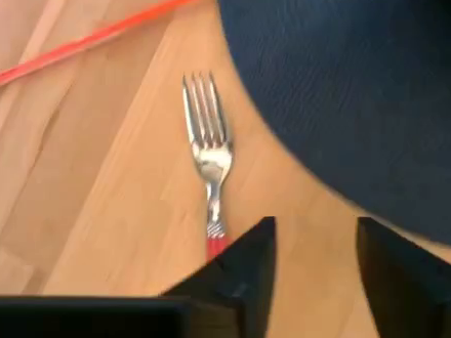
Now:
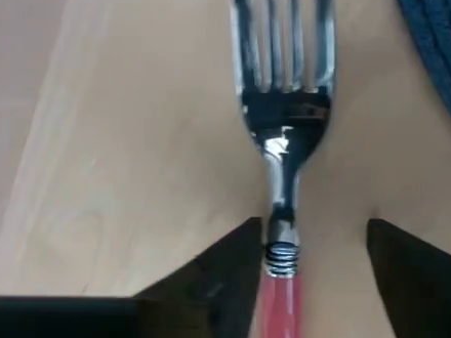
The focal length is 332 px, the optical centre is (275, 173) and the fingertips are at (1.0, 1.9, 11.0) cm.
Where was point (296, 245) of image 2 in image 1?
[223, 221]
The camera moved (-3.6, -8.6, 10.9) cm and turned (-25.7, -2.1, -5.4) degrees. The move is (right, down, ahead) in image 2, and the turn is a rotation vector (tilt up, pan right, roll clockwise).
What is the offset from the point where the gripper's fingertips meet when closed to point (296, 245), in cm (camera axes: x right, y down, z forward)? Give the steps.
Match in image 1: (223, 221)
Lens distortion: small
Corrected for the turn = (223, 221) rotated by (25.7, 2.1, 5.4) degrees = (237, 64)
Disparity in y = 64 − 245 = -181 px
Pixels from centre = 64 − 173 = -109 px
Depth = (focal length × move down − pixels from centre × move ahead) ÷ disparity = (332 × (-8.6) − (-109) × 10.9) ÷ (-181) = (-2855.2 − (-1188.1)) ÷ (-181) = -1667.1 ÷ (-181) = 9.2 cm
Right of the camera = (x − centre x) × depth ÷ focal length = (296 − 275) × 9.2 ÷ 332 = 0.6 cm
Down from the camera = (y − centre y) × depth ÷ focal length = (245 − 173) × 9.2 ÷ 332 = 2.0 cm
From the fingertips = (right, down, depth) − fingertips = (0.6, 2.0, 9.2) − (1.0, 1.9, 11.0) = (-0.4, 0.1, -1.8) cm
Would closing now pinch that exact spot? yes
